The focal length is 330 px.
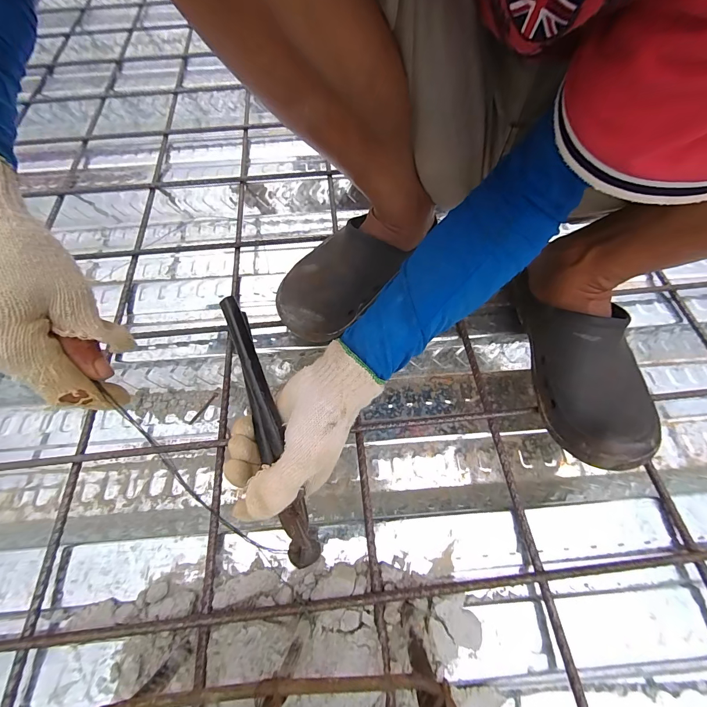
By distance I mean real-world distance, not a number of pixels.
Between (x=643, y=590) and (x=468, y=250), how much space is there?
0.35m

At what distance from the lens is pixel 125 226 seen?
0.60m

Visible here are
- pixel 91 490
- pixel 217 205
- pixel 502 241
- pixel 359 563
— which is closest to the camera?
pixel 502 241

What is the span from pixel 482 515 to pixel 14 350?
39.1 centimetres

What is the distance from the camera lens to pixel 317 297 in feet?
1.30

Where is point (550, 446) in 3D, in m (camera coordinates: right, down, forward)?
(0.246, 0.116, 0.415)

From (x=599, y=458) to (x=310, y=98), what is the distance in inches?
14.74

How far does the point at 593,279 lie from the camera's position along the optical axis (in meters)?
0.33

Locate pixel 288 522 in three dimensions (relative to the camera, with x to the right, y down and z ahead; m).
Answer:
(-0.058, 0.150, 0.296)

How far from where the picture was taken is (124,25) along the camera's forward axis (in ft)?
2.88

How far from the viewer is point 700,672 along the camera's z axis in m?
0.32

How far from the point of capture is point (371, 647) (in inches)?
10.79

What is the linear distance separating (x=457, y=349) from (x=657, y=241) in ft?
0.72

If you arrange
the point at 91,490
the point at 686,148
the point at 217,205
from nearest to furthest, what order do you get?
the point at 686,148 < the point at 91,490 < the point at 217,205

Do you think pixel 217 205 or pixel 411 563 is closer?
pixel 411 563

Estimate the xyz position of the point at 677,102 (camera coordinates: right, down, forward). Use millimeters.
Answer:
(159, -124, 164)

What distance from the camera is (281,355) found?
1.424ft

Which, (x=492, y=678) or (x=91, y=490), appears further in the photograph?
(x=91, y=490)

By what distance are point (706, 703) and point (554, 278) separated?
17.04 inches

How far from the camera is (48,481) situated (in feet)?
1.32

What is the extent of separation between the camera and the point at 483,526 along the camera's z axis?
1.078ft

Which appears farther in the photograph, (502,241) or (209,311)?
(209,311)

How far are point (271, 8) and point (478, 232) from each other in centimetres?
19.8
